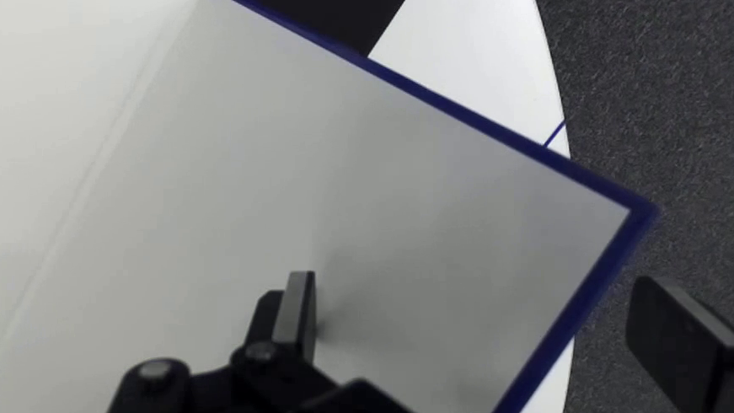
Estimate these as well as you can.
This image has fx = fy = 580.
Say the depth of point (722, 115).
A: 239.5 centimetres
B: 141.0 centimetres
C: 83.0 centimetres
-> B
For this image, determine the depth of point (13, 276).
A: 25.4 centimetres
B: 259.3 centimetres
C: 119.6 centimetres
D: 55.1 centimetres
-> A
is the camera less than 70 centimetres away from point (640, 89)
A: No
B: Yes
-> A
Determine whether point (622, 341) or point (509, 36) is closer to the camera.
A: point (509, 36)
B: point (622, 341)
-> A
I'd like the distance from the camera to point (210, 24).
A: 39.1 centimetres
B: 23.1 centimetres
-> B
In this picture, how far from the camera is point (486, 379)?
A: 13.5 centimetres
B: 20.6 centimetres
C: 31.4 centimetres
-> A
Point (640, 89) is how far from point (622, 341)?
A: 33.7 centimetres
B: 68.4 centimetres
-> B
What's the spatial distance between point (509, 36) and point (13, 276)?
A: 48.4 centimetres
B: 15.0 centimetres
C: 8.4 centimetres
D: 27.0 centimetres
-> D
